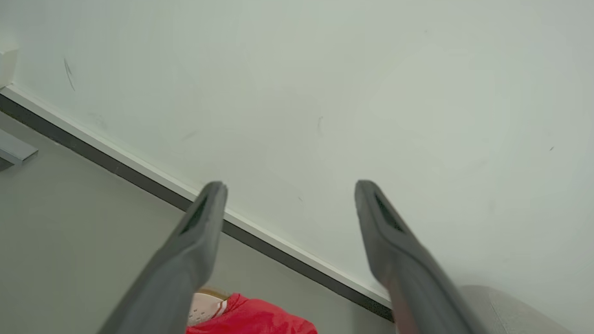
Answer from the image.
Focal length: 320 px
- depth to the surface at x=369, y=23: 0.54 m
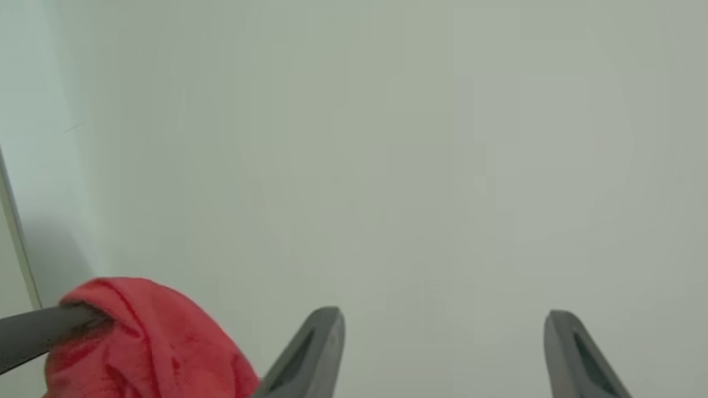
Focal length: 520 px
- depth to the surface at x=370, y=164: 0.67 m
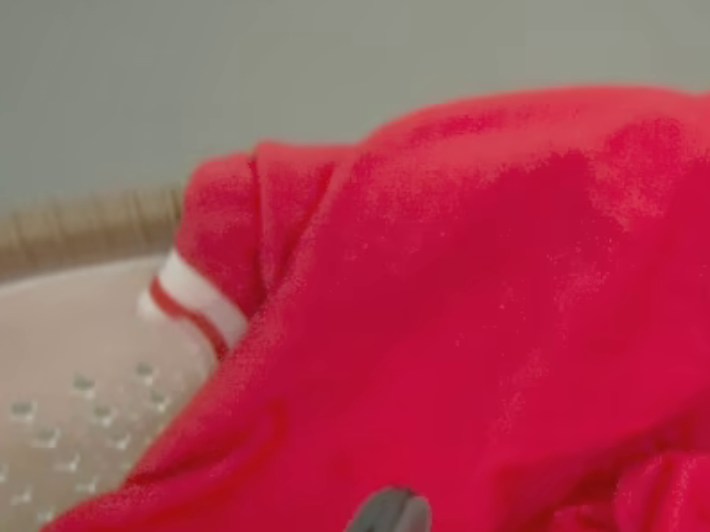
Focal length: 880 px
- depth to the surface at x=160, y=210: 0.20 m
